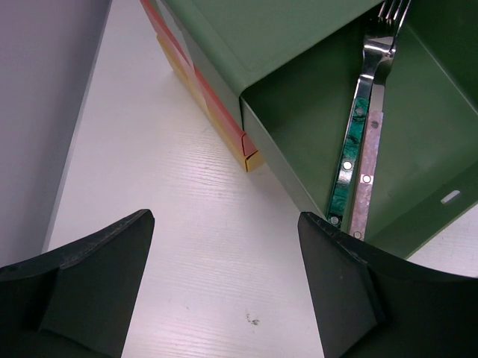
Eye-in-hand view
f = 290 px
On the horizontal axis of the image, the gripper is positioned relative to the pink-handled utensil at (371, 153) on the left.
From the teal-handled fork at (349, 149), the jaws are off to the left as seen in the photo.
